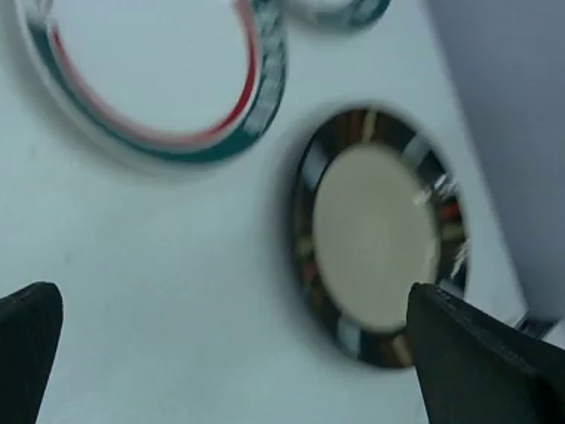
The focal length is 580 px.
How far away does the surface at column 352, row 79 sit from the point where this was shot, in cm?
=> It's about 49.0 cm away.
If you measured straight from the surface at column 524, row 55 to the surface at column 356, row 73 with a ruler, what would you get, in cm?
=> My estimate is 23.0 cm.
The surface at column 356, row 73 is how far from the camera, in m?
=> Roughly 0.494 m.
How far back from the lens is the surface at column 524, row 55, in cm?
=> Roughly 61.7 cm from the viewpoint.
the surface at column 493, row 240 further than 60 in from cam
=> no
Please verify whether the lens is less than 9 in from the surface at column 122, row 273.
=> no
